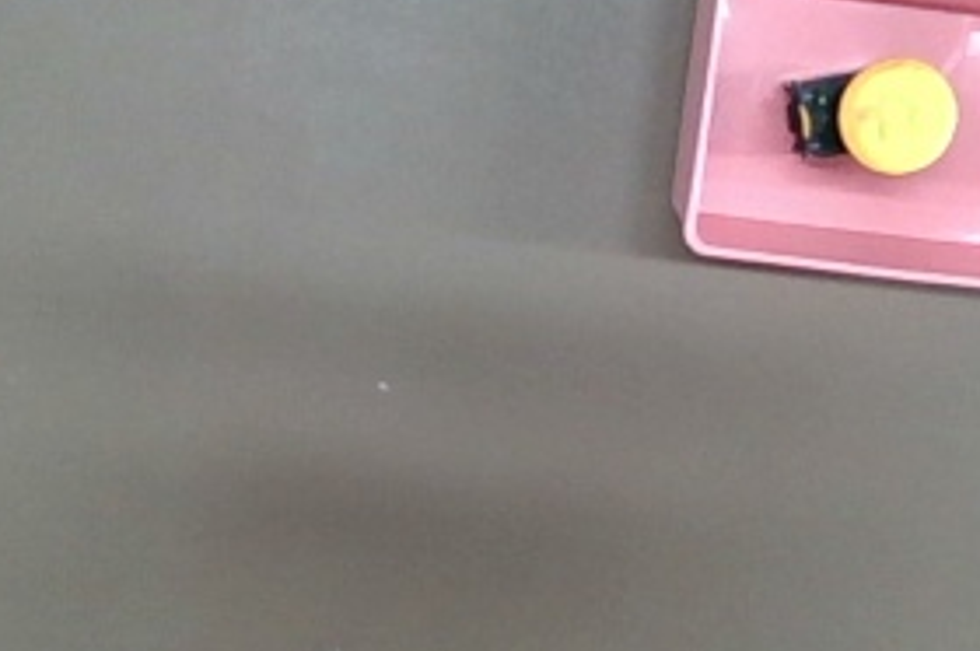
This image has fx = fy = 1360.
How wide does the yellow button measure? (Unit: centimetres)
3.8
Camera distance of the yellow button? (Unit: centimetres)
44.2
